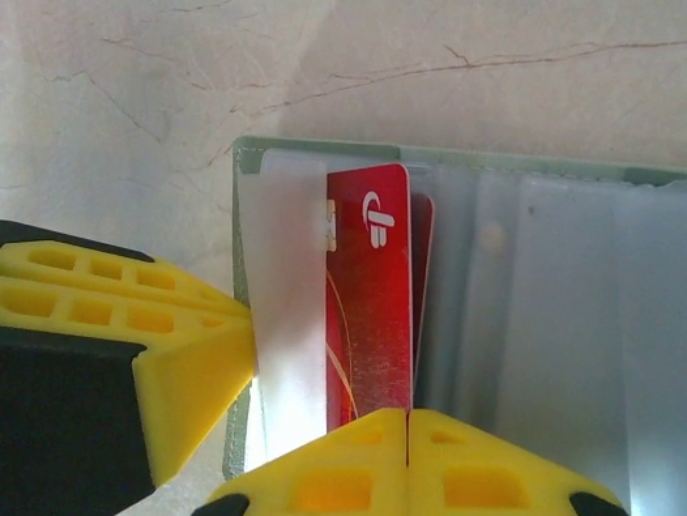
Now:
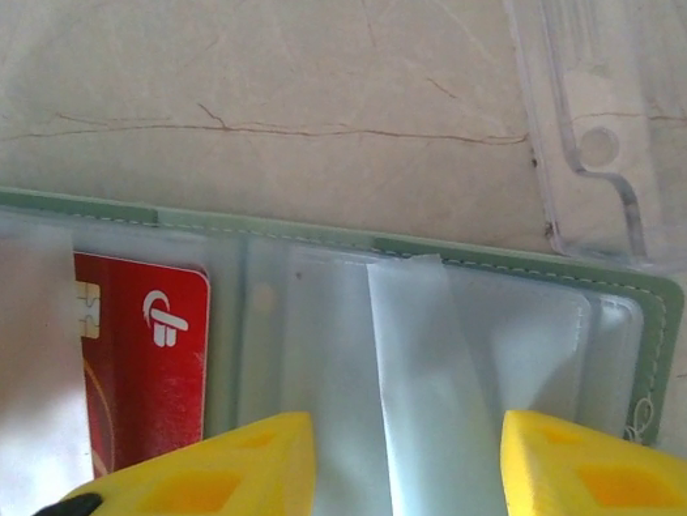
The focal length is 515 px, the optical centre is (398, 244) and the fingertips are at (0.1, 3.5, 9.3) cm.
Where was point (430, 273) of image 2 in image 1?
out of view
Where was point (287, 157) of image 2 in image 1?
[529, 86]
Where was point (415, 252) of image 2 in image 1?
[676, 179]
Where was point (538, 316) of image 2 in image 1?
out of view
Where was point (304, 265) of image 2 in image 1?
[538, 198]
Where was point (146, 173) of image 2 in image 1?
[397, 117]
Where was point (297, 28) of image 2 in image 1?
out of view
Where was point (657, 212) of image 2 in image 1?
out of view
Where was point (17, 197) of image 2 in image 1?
[298, 143]
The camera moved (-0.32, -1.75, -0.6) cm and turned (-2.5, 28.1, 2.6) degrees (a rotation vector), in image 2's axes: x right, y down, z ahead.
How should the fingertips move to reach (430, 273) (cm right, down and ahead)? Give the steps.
Match in image 1: out of view, so can't triangulate
Depth: about 9.8 cm
Right of the camera = (x - centre x) * depth / focal length = (430 - 398) * 9.8 / 515 = 0.6 cm
Down from the camera = (y - centre y) * depth / focal length = (273 - 244) * 9.8 / 515 = 0.6 cm
From the fingertips = (right, down, depth) - fingertips = (0.6, 0.6, 9.8) - (0.1, 3.5, 9.3) = (0.5, -2.9, 0.5) cm
Between the fingers? no
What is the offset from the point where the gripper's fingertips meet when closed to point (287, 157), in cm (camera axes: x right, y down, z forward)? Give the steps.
Match in image 1: (529, 86)
Lens distortion: small
Corrected for the turn = (529, 86) rotated by (2.5, -28.1, -2.6) degrees = (263, 60)
Parallax in y = 60 - 157 = -97 px
Pixels from centre = 60 - 244 = -184 px
Depth = (focal length * move down - pixels from centre * move ahead) / parallax = (515 * (-1.75) - (-184) * (-0.6)) / (-97) = (-901.25 - 110.4) / (-97) = -1011.65 / (-97) = 10.4 cm
Right of the camera = (x - centre x) * depth / focal length = (287 - 398) * 10.4 / 515 = -2.2 cm
Down from the camera = (y - centre y) * depth / focal length = (157 - 244) * 10.4 / 515 = -1.8 cm
From the fingertips = (right, down, depth) - fingertips = (-2.2, -1.8, 10.4) - (0.1, 3.5, 9.3) = (-2.3, -5.3, 1.1) cm
Between the fingers? no
